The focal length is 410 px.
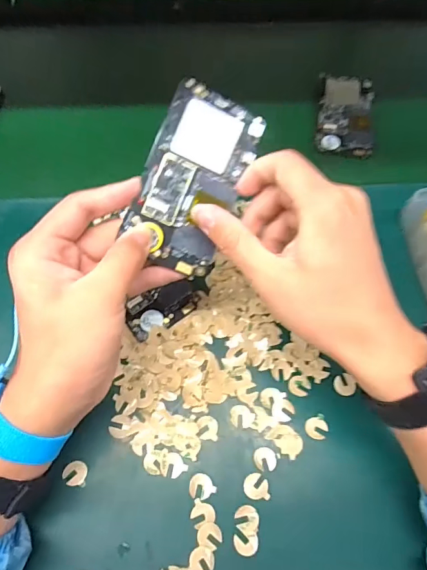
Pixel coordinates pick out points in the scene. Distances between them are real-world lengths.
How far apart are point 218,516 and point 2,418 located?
167 mm

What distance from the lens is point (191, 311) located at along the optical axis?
36.4 centimetres

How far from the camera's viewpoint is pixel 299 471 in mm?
317

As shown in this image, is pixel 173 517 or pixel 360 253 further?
pixel 173 517

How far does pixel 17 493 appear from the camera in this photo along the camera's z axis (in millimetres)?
240

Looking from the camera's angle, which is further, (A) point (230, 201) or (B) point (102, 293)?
(A) point (230, 201)

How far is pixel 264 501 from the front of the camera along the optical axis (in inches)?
12.07

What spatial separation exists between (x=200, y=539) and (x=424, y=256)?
0.982ft

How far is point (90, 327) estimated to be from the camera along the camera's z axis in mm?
232

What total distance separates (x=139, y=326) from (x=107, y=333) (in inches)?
4.57

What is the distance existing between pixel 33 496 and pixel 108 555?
0.068 m

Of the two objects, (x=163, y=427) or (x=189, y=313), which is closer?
(x=163, y=427)

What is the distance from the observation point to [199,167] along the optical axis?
0.945 ft

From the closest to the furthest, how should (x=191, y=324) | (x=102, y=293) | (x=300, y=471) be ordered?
(x=102, y=293), (x=300, y=471), (x=191, y=324)

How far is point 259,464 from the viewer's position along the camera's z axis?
31.7cm

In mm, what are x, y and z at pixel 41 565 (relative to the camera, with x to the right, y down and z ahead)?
(-119, 194, 286)

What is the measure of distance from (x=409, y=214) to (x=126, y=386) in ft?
0.981

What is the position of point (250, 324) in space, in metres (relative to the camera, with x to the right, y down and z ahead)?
(0.032, 0.034, 0.359)

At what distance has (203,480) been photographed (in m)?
0.311

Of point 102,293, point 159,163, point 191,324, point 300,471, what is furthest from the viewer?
point 191,324

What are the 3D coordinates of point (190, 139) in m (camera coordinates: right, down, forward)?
(-0.016, -0.100, 0.285)

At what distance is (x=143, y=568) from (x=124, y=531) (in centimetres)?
2.7

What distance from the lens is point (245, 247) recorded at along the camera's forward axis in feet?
0.817
